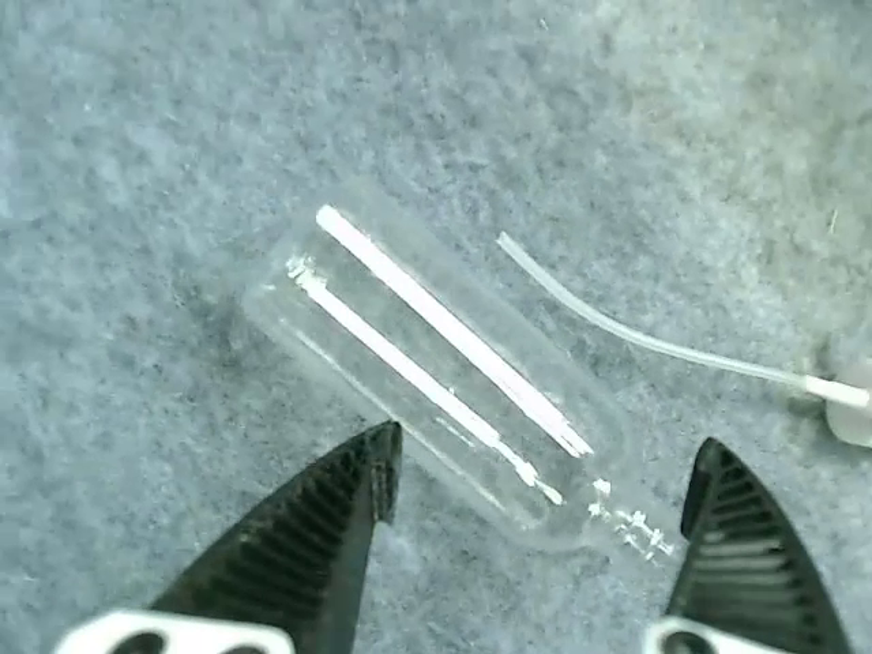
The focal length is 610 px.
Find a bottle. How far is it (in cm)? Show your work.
Pixel: (361, 293)
Edge pixels: (288, 233), (664, 556)
Size in pixels = √((664 - 288)² + (556 - 233)²) = 496 px
Physical size ≈ 13.4 cm
Depth = focal length × physical size / size in pixels = 610 × 13.4 / 496 = 16.5 cm
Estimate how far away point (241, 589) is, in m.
0.082
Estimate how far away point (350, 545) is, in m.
0.098
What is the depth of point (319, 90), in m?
0.163
